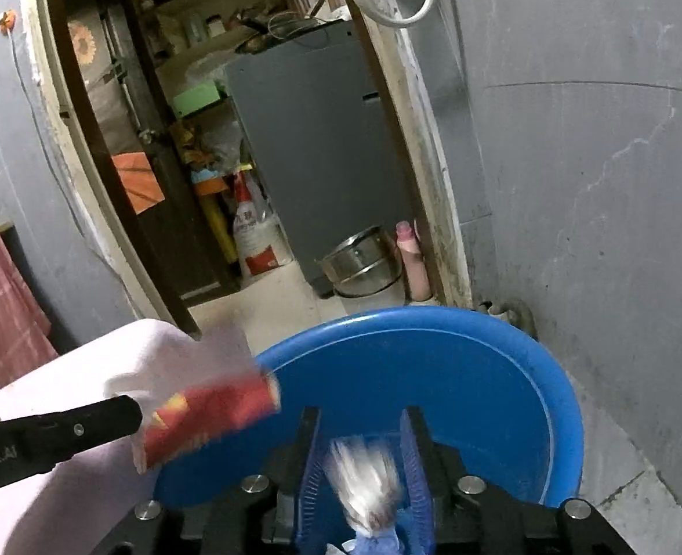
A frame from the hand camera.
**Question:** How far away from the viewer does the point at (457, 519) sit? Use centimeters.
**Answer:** about 6.3 centimeters

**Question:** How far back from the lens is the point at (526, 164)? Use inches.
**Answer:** about 22.4 inches

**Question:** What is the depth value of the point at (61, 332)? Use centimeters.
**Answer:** about 69.6 centimeters

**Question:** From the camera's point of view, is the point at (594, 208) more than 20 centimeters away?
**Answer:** yes

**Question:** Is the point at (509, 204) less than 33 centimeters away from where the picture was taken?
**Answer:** no

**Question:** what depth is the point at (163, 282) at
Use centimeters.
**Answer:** about 82.5 centimeters

